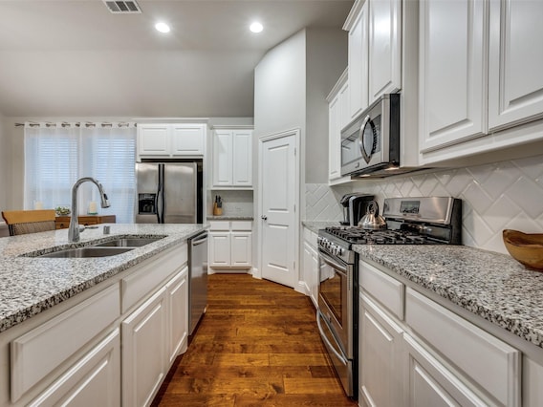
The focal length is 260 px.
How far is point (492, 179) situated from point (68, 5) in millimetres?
4394

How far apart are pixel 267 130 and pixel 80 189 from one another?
3.79 meters

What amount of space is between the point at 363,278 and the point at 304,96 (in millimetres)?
2587

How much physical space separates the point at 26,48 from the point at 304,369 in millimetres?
5675

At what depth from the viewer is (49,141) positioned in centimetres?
481

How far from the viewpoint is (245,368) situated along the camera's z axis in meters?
1.73

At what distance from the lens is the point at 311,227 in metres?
2.69

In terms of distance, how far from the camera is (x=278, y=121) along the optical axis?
3.59m

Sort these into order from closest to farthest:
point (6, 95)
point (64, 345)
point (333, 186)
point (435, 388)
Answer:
point (64, 345)
point (435, 388)
point (333, 186)
point (6, 95)

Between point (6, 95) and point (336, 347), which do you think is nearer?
point (336, 347)

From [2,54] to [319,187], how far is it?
532 cm

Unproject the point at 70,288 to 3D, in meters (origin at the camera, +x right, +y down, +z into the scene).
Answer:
(-0.56, 0.23, 0.68)

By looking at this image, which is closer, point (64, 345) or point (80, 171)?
point (64, 345)

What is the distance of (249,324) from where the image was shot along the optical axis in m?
2.35

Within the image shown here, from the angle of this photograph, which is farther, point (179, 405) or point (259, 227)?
point (259, 227)

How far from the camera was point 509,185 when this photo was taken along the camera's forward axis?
1199 mm

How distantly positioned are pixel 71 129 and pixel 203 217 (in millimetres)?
3272

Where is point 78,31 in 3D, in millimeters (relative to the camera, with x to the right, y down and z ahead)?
(-2621, -2343, 3361)

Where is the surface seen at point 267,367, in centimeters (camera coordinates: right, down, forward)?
(-3, 111, 175)

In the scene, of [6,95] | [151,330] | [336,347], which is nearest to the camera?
[151,330]

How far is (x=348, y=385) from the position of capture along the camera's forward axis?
146cm

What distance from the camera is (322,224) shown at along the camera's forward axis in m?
2.90

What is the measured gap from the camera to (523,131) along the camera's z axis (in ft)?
2.83
